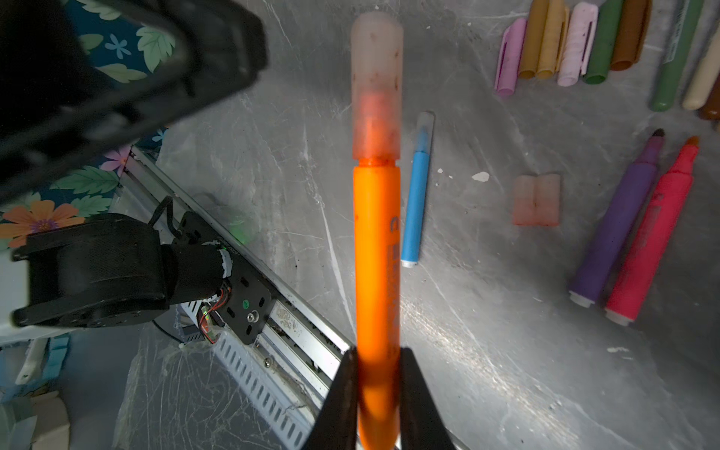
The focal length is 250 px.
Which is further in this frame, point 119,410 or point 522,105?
point 119,410

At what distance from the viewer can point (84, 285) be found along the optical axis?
0.193 metres

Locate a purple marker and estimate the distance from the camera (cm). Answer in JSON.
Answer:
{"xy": [619, 218], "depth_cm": 17.1}

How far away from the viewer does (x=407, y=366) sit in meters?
0.081

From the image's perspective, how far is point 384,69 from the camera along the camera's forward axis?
0.221ft

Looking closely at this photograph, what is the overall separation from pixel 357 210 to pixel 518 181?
0.571ft

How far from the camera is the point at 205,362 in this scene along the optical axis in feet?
1.060

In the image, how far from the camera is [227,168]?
355 millimetres

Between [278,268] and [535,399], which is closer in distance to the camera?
[535,399]

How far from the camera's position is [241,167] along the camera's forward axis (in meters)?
0.344

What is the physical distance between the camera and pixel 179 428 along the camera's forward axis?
0.329m

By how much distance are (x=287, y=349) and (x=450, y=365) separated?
17.7 cm

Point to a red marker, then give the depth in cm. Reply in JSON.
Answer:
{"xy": [654, 233], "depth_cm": 16.3}

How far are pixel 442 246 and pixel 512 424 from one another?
13.7 cm

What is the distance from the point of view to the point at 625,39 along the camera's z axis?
0.590ft

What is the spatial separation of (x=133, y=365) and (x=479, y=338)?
49.5 centimetres

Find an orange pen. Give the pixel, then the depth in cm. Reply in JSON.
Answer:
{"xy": [377, 241], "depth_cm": 7.4}

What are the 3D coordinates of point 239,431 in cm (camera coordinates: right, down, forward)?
(-15.7, 23.2, 29.0)

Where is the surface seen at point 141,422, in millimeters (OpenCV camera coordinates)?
(-337, 275, 361)

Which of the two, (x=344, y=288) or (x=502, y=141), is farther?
(x=344, y=288)
